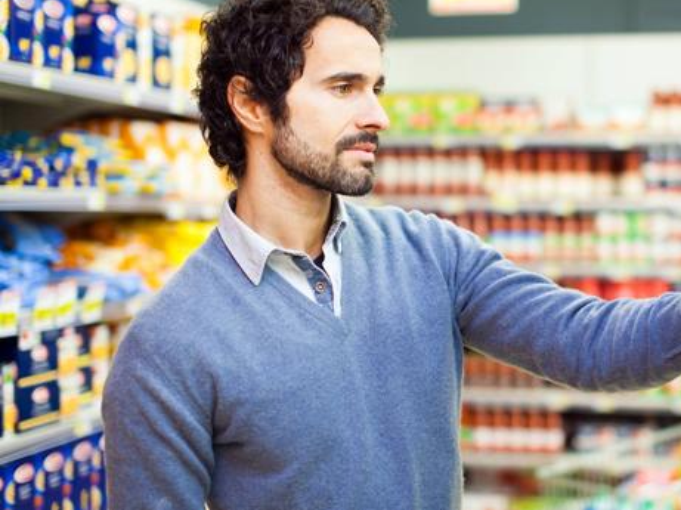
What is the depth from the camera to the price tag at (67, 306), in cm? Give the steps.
Opposite edges: (67, 279), (66, 326)
Real size parallel to the image plane ≈ 14.3 cm
Size in pixels = √((67 − 66)² + (326 − 279)²) = 47 px
Focal length ≈ 1120 px
Distance = focal length × real size ÷ size in pixels = 1120 × 14.3 ÷ 47 = 340.8 cm
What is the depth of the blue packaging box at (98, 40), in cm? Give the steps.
Opposite edges: (97, 4), (94, 75)
Real size parallel to the image plane ≈ 22.8 cm
Size in pixels = √((97 − 94)² + (75 − 4)²) = 71 px
Distance = focal length × real size ÷ size in pixels = 1120 × 22.8 ÷ 71 = 359.7 cm
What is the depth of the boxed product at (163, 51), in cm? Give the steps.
Opposite edges: (161, 15), (161, 88)
Real size parallel to the image plane ≈ 26.4 cm
Size in pixels = 88 − 15 = 73 px
Distance = focal length × real size ÷ size in pixels = 1120 × 26.4 ÷ 73 = 405.0 cm
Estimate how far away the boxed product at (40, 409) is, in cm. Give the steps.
Opposite edges: (55, 379), (16, 431)
Real size parallel to the image plane ≈ 19.0 cm
Size in pixels = √((55 − 16)² + (431 − 379)²) = 65 px
Distance = focal length × real size ÷ size in pixels = 1120 × 19.0 ÷ 65 = 327.4 cm
